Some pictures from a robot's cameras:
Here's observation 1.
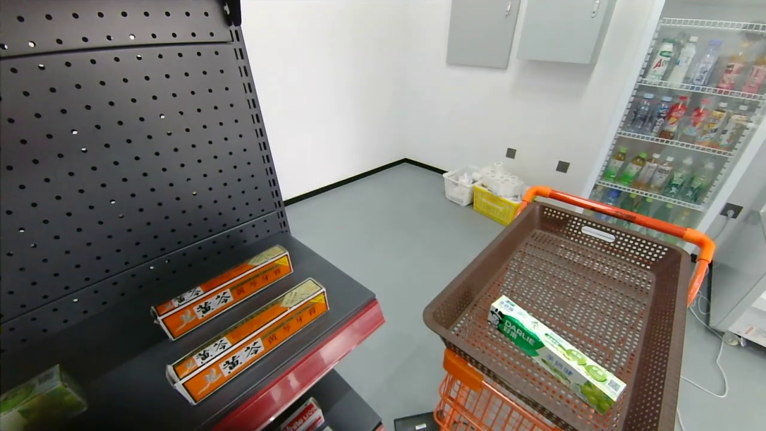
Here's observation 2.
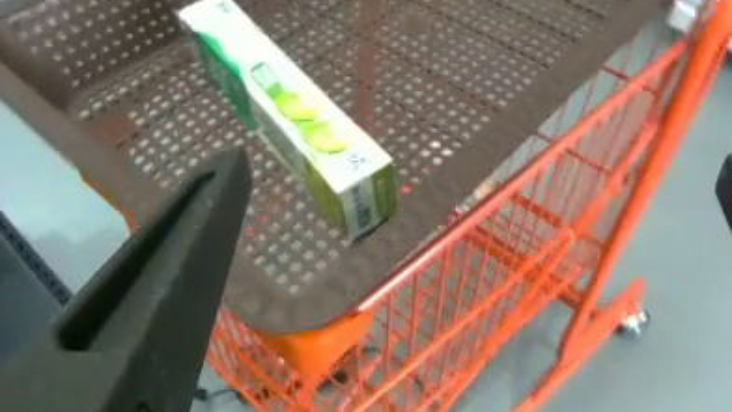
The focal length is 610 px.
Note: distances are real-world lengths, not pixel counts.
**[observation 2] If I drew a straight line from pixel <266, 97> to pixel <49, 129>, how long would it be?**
Roughly 12.4 centimetres

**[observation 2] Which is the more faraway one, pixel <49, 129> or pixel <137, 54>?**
Pixel <137, 54>

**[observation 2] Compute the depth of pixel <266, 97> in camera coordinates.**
Roughly 40.9 centimetres

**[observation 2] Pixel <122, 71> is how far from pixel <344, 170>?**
Roughly 26.6 centimetres

